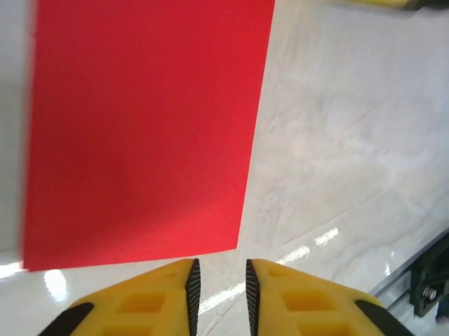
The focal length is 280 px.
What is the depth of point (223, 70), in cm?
12.6
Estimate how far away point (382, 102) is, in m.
0.195
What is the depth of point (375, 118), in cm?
19.5
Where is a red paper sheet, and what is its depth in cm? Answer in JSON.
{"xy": [147, 84], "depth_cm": 11.1}
